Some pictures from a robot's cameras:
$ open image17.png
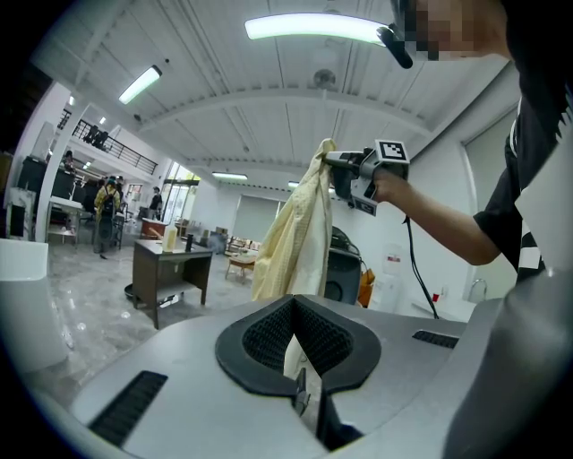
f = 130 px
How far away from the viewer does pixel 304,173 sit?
10.4 feet
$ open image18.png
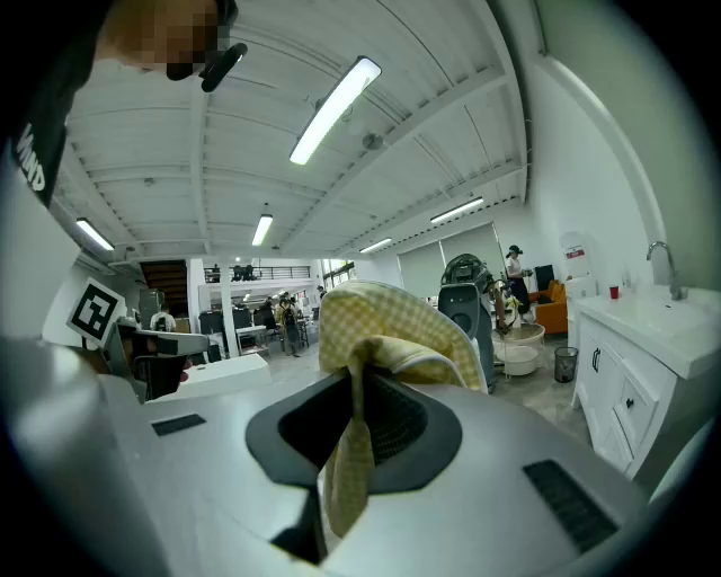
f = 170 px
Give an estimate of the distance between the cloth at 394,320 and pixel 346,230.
14.6 feet
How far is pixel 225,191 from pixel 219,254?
7.1 feet
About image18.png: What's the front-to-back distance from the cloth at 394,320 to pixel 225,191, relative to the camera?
6.1 feet
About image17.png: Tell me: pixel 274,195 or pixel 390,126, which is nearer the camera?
pixel 390,126
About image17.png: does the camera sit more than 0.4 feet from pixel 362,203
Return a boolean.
true
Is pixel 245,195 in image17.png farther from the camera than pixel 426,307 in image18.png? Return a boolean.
true
